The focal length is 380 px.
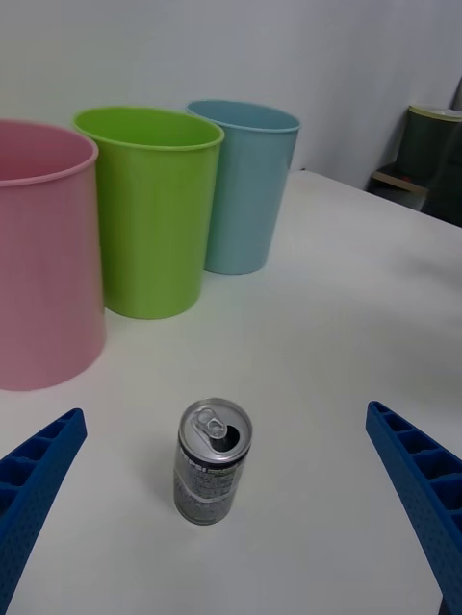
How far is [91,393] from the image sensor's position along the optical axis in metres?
0.40

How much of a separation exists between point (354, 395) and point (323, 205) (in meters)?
0.56

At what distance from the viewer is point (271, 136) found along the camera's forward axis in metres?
0.47

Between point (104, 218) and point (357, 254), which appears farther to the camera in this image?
point (357, 254)

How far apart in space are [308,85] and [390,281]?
0.55 meters

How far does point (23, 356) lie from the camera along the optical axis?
14.05 inches

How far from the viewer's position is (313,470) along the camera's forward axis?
1.172 ft

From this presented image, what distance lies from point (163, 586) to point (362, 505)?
18.0 centimetres

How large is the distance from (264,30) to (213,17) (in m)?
0.14

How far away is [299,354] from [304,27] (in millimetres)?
712

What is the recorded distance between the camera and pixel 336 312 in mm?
561

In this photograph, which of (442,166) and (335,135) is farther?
(442,166)

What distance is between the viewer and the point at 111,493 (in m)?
0.32

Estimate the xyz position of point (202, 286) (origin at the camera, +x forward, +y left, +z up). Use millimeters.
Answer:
(568, 41, 34)

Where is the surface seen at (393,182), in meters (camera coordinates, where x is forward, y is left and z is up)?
(1.542, -0.671, 0.524)

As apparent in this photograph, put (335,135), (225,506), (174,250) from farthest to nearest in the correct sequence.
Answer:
(335,135) → (174,250) → (225,506)

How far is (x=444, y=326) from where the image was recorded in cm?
56.2

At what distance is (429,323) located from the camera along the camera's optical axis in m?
0.56

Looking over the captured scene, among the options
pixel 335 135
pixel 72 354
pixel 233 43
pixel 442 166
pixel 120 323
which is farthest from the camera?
pixel 442 166

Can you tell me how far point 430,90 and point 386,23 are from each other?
734 mm

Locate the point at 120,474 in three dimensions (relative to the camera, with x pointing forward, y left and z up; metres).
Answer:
(0.334, 0.097, -0.146)

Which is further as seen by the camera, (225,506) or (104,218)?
(104,218)

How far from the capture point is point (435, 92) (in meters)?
1.68
